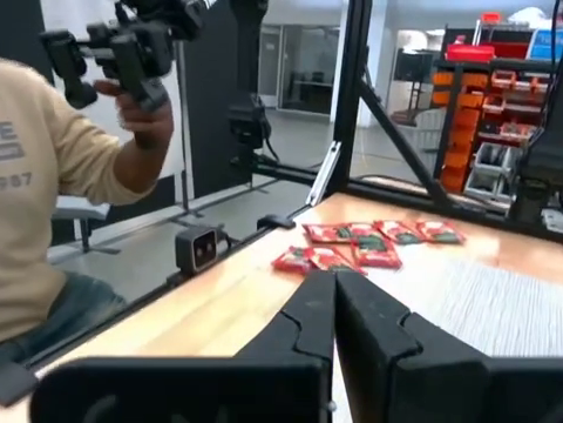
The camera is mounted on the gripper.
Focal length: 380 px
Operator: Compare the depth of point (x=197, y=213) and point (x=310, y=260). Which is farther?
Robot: point (x=197, y=213)
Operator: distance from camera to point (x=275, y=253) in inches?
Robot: approx. 20.4 inches
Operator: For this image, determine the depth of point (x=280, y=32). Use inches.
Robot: approx. 154.6 inches
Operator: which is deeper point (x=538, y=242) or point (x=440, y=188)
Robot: point (x=440, y=188)
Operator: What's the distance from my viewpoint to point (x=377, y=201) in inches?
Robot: approx. 30.2 inches
